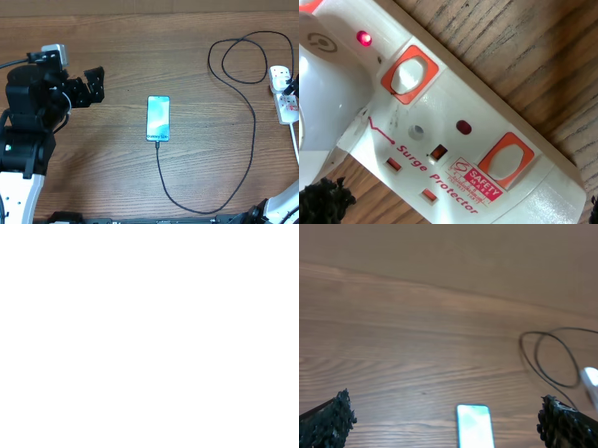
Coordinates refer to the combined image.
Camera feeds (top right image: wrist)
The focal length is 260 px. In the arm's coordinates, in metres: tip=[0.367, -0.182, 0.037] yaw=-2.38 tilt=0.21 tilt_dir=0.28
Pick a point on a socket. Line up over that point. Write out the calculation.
Socket: pixel (481, 155)
Where the gripper would land: (479, 165)
Gap right in the picture ≈ 0.001 m
Gap up in the picture ≈ 0.004 m
Picture right, in the arm's axes = (cos(yaw), sin(yaw)) = (cos(-2.38), sin(-2.38)) = (-0.724, -0.690)
Picture up, in the arm's axes = (-sin(yaw), cos(yaw)) = (0.690, -0.724)
Move = gap right × picture right + gap up × picture up = 0.001 × (-0.724, -0.690) + 0.004 × (0.690, -0.724) = (0.002, -0.004) m
Goal = tip + move = (0.367, -0.182) + (0.002, -0.004) = (0.369, -0.186) m
Length of the move = √(0.002² + (-0.004)²) = 0.004 m
Lined up before the move (within 0.02 m)? 0.004 < 0.02, so yes
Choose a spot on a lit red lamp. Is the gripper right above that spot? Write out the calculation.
Lit red lamp: pixel (364, 38)
Where the gripper would land: (479, 165)
Gap right in the picture ≈ -0.049 m
Gap up in the picture ≈ 0.053 m
Picture right, in the arm's axes = (cos(yaw), sin(yaw)) = (cos(-2.38), sin(-2.38)) = (-0.724, -0.690)
Picture up, in the arm's axes = (-sin(yaw), cos(yaw)) = (0.690, -0.724)
Move = gap right × picture right + gap up × picture up = -0.049 × (-0.724, -0.690) + 0.053 × (0.690, -0.724) = (0.072, -0.005) m
Goal = tip + move = (0.367, -0.182) + (0.072, -0.005) = (0.439, -0.187) m
Length of the move = √(0.072² + (-0.005)²) = 0.072 m
Lined up (within 0.02 m)? 0.072 ≥ 0.02, so no
